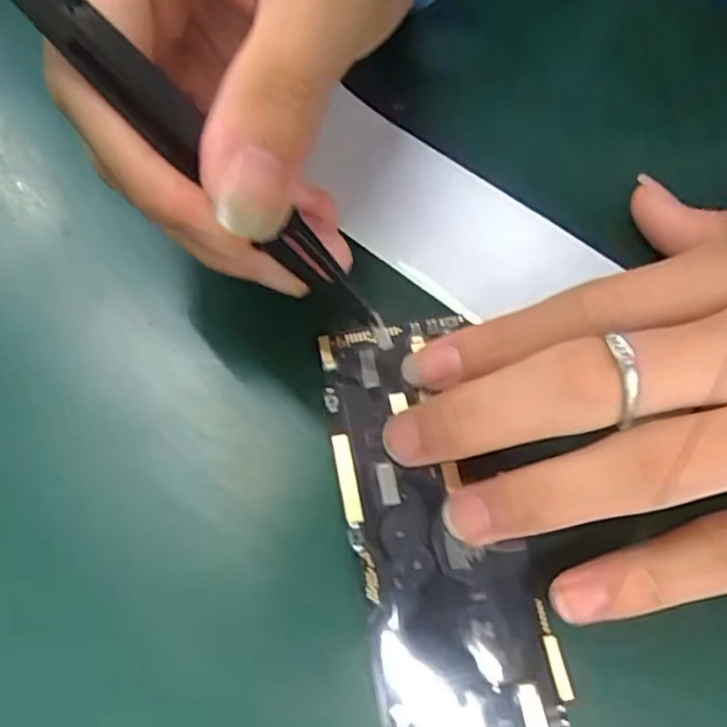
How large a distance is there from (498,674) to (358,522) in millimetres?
49

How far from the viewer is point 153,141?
12.7cm

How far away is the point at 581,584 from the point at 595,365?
0.177ft

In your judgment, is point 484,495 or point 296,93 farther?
point 484,495

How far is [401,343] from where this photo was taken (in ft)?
0.59

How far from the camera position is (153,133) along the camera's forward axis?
0.417 ft

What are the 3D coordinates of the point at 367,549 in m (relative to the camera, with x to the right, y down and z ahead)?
(0.001, 0.048, 0.156)

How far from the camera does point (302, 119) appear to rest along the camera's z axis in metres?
0.13

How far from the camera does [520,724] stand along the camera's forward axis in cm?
14.1

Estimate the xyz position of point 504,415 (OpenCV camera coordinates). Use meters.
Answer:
(0.032, 0.012, 0.140)

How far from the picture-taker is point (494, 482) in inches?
5.95

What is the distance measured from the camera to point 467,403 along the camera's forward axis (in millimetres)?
145

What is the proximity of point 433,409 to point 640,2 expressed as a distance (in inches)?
8.97

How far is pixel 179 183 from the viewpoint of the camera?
12.9cm

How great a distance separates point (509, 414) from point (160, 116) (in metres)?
0.10

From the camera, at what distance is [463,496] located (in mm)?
154

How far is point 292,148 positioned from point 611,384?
8.3cm

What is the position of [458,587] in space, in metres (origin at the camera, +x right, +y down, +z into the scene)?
(0.024, 0.056, 0.153)

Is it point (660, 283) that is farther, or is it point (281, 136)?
point (660, 283)

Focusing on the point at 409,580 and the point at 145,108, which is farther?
the point at 409,580

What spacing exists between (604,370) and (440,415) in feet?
0.13
